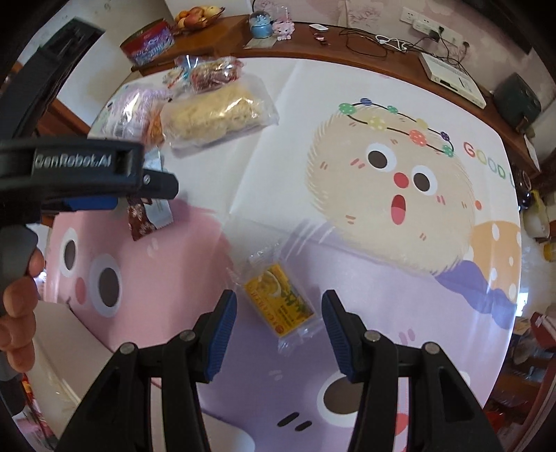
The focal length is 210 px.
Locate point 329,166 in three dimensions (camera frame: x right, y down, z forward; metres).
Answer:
(0.041, -0.058, 0.159)

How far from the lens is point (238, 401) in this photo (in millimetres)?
131

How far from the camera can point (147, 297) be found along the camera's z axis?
155 millimetres

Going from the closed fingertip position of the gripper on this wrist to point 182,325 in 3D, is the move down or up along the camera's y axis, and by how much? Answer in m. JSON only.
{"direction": "down", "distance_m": 0.032}

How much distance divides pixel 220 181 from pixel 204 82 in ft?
0.430

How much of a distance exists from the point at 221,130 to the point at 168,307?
6.09 inches

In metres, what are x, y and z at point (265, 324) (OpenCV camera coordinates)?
(-0.010, 0.060, 0.142)

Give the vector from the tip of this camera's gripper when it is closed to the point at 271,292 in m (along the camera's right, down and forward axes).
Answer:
(-0.005, -0.004, -0.002)

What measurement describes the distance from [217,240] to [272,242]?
4.3 centimetres

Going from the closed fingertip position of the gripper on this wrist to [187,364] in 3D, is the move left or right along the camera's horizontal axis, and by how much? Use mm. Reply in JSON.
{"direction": "left", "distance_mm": 33}

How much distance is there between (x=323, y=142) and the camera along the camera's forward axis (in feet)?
0.538

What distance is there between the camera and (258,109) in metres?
0.154

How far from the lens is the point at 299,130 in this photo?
0.168m

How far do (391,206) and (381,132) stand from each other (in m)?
0.074

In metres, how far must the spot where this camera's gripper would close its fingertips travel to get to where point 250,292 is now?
0.020

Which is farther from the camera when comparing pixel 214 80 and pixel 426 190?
pixel 214 80

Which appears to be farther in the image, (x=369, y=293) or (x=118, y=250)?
(x=118, y=250)

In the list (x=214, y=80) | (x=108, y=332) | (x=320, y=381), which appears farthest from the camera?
(x=214, y=80)

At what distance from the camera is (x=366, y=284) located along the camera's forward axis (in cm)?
14.0

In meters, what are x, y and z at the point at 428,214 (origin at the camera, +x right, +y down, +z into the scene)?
(0.124, -0.021, 0.143)

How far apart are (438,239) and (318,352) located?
13.0 centimetres

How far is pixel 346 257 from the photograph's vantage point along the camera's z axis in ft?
0.475

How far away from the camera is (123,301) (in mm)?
158

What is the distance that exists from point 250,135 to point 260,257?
0.357ft

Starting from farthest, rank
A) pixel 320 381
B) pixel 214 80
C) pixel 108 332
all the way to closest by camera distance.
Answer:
1. pixel 214 80
2. pixel 108 332
3. pixel 320 381

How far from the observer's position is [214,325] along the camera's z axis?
83mm
